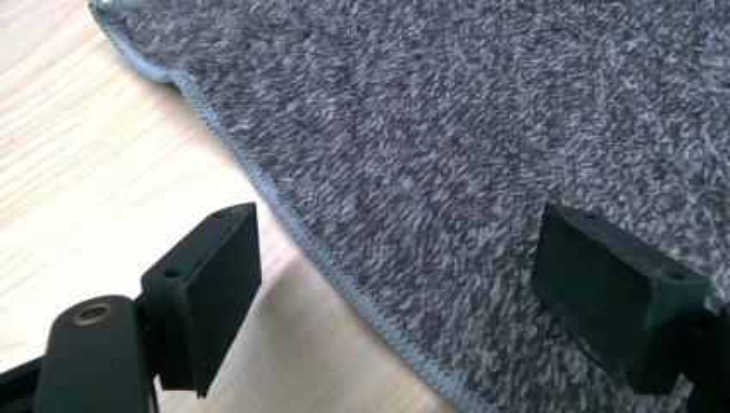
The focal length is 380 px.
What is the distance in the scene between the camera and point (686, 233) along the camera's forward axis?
92 millimetres

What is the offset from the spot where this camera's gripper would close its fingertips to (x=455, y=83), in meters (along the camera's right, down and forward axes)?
(0.021, -0.049, 0.011)

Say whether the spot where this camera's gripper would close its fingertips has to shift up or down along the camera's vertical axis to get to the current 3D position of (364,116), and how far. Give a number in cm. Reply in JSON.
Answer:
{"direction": "up", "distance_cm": 3.6}

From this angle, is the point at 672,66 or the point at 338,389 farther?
the point at 672,66

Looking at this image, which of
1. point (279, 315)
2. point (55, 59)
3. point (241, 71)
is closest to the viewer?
point (279, 315)

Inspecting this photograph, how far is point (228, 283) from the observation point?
0.077 metres

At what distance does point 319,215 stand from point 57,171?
0.339ft

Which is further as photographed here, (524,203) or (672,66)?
(672,66)

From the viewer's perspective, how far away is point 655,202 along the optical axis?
0.318ft

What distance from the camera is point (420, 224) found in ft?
0.322

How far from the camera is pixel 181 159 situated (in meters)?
0.130

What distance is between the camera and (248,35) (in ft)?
0.477

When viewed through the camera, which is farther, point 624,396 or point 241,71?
point 241,71

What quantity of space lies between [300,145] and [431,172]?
0.040 metres

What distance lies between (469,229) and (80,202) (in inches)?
5.03

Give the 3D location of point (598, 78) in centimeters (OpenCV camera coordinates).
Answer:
(7.7, -4.2, 12.2)

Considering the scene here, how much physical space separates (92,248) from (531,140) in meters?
0.140

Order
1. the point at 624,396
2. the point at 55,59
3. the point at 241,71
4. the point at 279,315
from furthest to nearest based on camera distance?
the point at 55,59
the point at 241,71
the point at 279,315
the point at 624,396

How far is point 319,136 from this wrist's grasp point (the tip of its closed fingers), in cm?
3.8

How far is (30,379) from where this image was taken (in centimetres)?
5.5

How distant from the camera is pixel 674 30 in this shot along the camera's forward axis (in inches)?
5.18

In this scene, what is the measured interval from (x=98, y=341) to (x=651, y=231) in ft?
0.390

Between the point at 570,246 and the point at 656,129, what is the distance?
0.059 m

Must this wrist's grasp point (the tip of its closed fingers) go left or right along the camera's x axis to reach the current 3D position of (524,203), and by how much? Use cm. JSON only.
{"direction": "right", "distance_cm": 3.3}

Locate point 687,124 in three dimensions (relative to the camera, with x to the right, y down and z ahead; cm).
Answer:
(9.3, -2.4, 10.6)

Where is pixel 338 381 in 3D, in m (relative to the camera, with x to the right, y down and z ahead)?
(-0.007, 0.046, 0.098)

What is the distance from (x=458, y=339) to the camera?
0.282 feet
